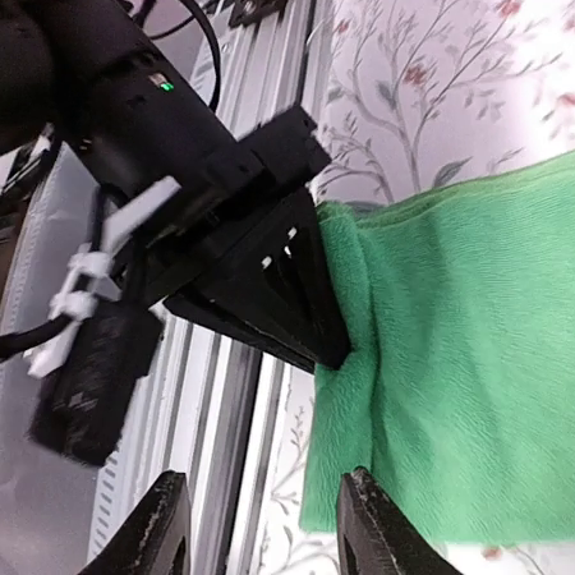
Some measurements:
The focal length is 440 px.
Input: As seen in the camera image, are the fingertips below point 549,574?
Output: Nope.
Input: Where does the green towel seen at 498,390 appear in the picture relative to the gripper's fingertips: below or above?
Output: Above.
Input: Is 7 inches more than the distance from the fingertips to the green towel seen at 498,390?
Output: Yep.
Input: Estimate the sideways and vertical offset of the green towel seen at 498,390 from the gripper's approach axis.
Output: Right by 3.8 inches, down by 0.9 inches.
